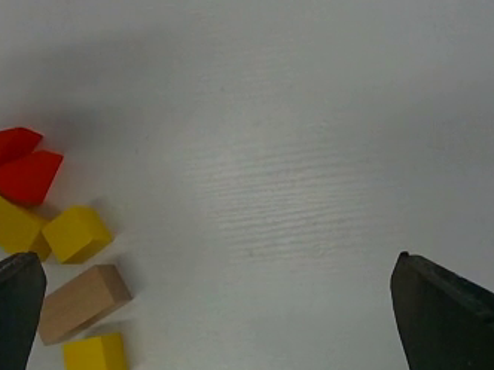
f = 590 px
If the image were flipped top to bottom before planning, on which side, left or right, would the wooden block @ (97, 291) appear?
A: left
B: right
A

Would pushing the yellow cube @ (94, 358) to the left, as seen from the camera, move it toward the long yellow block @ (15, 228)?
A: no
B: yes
B

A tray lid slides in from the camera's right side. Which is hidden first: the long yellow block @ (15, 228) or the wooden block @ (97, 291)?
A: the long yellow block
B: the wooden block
B

